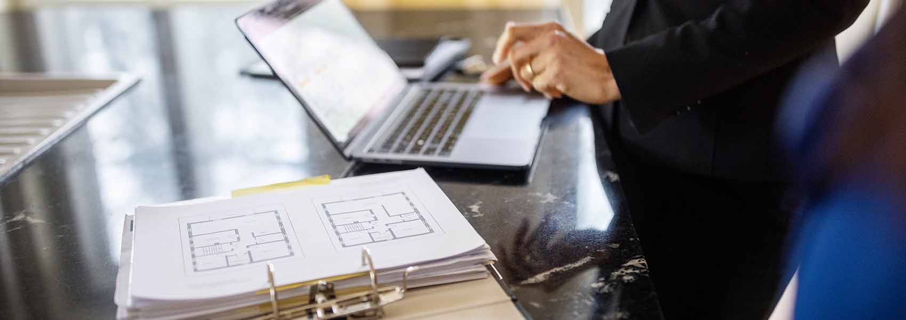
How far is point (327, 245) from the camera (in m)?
0.704
